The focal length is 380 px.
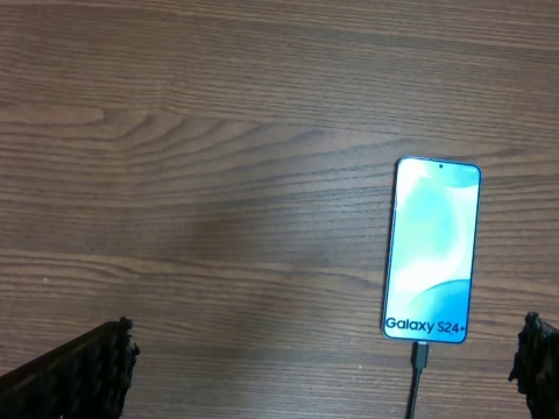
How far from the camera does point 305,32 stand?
333 millimetres

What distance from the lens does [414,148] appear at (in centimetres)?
32.8

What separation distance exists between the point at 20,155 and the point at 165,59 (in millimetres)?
143

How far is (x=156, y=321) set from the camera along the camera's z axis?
12.78 inches

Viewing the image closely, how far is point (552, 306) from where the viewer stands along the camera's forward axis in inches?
12.67

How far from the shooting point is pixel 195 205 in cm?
32.7

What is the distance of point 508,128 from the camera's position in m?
0.328

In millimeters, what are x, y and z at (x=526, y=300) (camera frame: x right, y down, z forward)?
(224, 83, 322)

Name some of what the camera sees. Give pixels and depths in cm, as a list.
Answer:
- phone [434,249]: 31.7 cm
- charger [417,363]: 31.5 cm

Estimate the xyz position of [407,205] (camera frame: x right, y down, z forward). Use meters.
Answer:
(0.110, -0.004, 0.319)

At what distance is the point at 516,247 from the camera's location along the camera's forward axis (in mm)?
324

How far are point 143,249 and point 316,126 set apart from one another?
18.0cm

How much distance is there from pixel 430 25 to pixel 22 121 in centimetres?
36.2

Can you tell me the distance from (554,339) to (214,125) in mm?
296

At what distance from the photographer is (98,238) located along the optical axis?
1.073ft
